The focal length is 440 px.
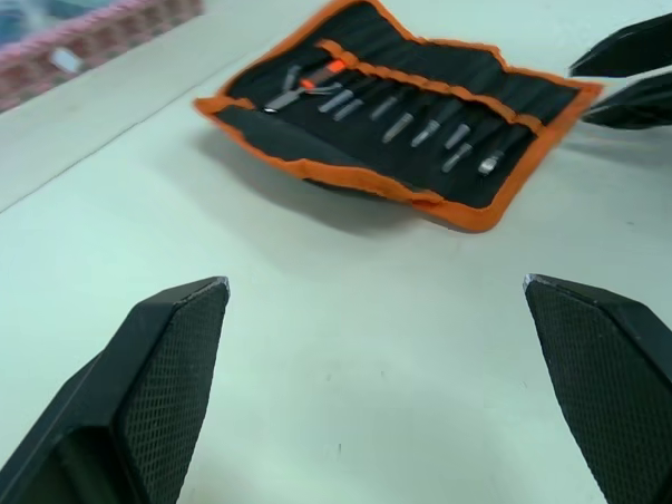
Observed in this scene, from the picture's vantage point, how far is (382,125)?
0.843 feet

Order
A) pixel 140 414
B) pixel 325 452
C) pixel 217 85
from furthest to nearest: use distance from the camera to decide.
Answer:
pixel 217 85
pixel 325 452
pixel 140 414

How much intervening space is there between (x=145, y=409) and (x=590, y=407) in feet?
0.24

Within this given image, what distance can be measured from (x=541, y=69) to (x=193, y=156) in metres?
0.22

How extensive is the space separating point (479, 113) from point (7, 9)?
38.5cm

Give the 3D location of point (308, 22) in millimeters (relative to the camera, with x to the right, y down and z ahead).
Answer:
(-21, -173, 327)

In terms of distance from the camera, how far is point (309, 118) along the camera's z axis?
26.6 centimetres

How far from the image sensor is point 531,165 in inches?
8.83

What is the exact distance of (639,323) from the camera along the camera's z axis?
0.07m

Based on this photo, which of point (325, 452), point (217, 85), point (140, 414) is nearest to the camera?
point (140, 414)

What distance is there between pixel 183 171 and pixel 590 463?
0.22 metres

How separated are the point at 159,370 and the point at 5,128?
31.0 centimetres

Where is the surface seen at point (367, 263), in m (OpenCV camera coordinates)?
(0.013, 0.005, 0.190)

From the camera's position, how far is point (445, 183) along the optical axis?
221 millimetres

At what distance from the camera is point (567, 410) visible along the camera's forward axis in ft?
0.28

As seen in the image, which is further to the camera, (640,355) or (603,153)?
(603,153)

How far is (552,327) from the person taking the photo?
0.09m

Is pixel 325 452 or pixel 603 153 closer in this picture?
pixel 325 452

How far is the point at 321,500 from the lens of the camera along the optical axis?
0.408ft

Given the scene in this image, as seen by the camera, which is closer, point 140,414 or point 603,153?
point 140,414

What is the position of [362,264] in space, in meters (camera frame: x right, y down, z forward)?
(0.011, 0.005, 0.190)

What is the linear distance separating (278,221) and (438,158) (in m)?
0.09

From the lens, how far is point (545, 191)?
0.21 metres
